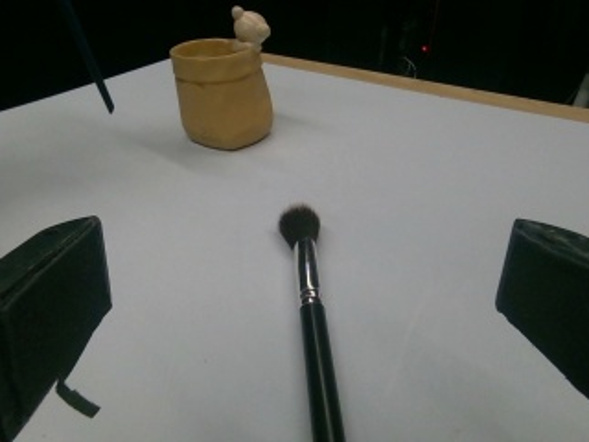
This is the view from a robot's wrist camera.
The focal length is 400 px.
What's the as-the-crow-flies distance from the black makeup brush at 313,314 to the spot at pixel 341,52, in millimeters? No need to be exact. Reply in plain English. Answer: Taking depth into account, the black makeup brush at 313,314 and the spot at pixel 341,52 are 1598 mm apart.
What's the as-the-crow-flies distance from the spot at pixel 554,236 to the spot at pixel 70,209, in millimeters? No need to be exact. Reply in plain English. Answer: Taking depth into account, the spot at pixel 554,236 and the spot at pixel 70,209 are 294 mm apart.
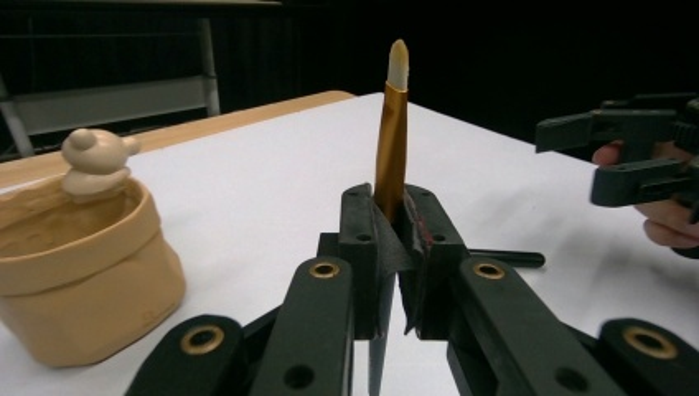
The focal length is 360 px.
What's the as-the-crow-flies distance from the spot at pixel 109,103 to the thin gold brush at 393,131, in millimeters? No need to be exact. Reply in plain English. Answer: Taking depth into account, the spot at pixel 109,103 and the thin gold brush at 393,131 are 1724 mm apart.
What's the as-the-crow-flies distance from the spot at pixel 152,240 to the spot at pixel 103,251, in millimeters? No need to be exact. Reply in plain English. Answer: Taking depth into account, the spot at pixel 152,240 and the spot at pixel 103,251 are 26 mm apart.
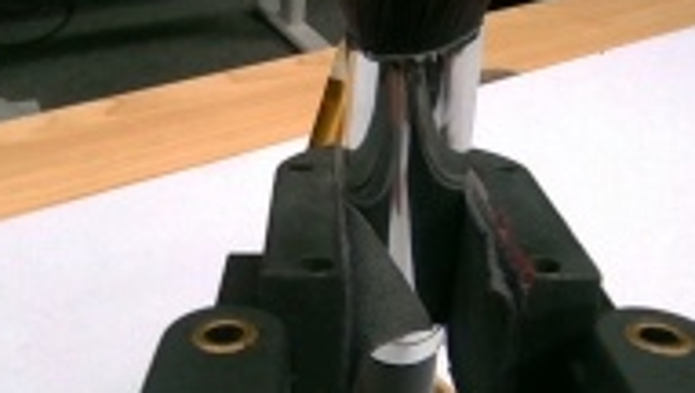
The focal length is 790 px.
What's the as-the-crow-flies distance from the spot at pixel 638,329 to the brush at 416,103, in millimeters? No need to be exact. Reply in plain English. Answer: Taking depth into account, the spot at pixel 638,329 and the brush at 416,103 are 31 mm apart.
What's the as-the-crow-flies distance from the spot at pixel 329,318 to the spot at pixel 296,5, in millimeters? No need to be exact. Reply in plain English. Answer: Taking depth into account, the spot at pixel 329,318 and the spot at pixel 296,5 are 1876 mm apart.
